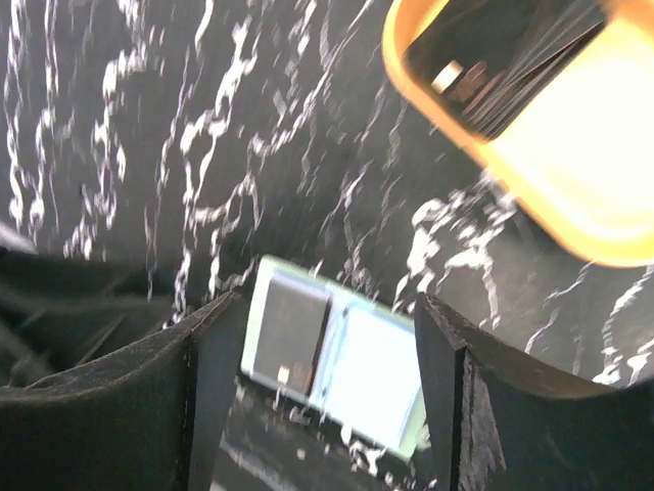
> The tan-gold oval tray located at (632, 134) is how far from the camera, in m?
Close to 0.224 metres.
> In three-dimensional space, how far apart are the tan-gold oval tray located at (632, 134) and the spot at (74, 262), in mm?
Just about 369 millimetres.
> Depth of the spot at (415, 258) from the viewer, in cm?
The depth is 29.9 centimetres.
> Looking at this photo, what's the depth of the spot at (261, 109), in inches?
Looks like 13.4 inches.
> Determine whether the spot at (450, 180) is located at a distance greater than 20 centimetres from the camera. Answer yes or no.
Yes
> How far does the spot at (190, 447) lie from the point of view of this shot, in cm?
Roughly 9.9 centimetres from the viewpoint.
